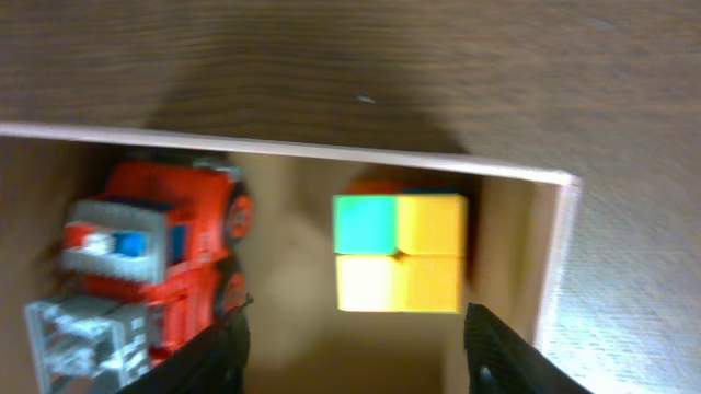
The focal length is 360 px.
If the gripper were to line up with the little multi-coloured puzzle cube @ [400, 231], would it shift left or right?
right
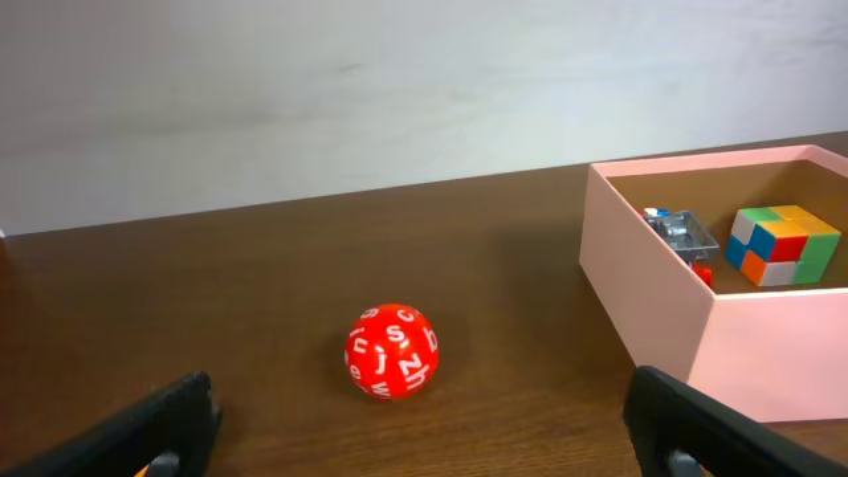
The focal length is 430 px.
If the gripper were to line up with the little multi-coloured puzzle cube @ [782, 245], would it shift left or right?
right
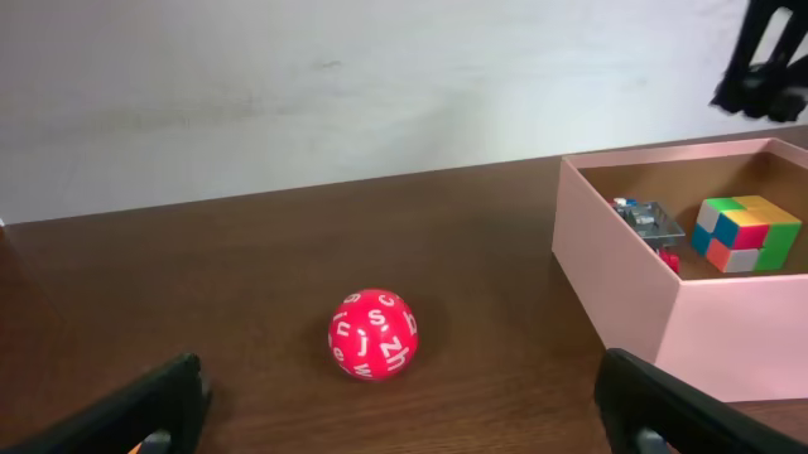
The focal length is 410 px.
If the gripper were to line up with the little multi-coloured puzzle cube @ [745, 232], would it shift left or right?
right
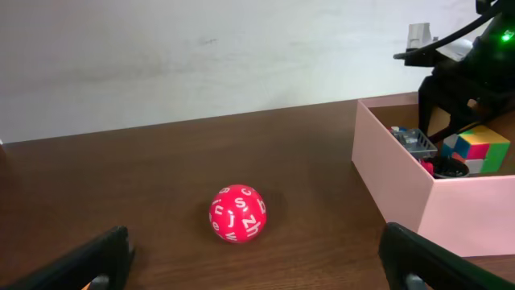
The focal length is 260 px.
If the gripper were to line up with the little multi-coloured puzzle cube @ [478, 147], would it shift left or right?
right
